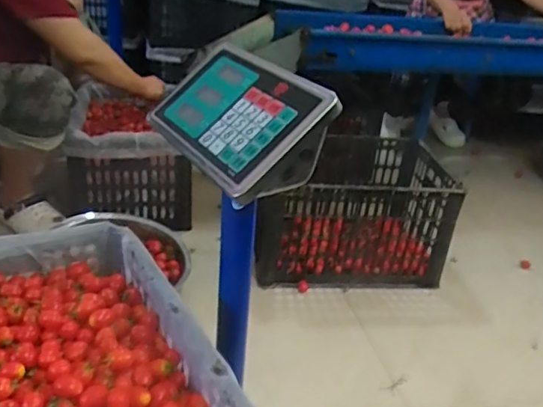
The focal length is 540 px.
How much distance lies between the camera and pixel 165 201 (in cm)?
151.3

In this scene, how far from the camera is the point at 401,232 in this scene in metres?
1.374

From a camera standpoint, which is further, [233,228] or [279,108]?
[233,228]

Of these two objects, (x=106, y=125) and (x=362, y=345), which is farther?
(x=106, y=125)

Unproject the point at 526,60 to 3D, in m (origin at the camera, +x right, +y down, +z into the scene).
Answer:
(0.827, -0.462, 1.736)

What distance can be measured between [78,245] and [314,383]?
0.544 meters

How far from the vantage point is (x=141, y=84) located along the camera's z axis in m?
1.625

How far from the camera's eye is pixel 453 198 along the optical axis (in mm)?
1328

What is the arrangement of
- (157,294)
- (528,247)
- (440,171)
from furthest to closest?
(528,247)
(440,171)
(157,294)

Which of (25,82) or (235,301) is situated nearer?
(235,301)

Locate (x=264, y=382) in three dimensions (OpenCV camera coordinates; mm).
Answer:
(-14, 344, 1032)

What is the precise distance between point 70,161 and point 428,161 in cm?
95.7

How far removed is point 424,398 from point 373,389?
10.2 centimetres

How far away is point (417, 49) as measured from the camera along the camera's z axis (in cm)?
163.9

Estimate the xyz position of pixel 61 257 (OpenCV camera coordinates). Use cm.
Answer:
(-31.8, 8.2, 81.2)

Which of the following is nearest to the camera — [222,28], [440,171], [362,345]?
[362,345]

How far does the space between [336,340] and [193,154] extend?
0.724m

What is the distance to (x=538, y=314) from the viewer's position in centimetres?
136.2

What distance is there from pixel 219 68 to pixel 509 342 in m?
0.974

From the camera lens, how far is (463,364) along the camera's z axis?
3.795ft

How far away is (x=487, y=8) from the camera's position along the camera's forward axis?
2.105 m

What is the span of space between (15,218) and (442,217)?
1.109 metres

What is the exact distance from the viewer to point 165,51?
7.076 feet
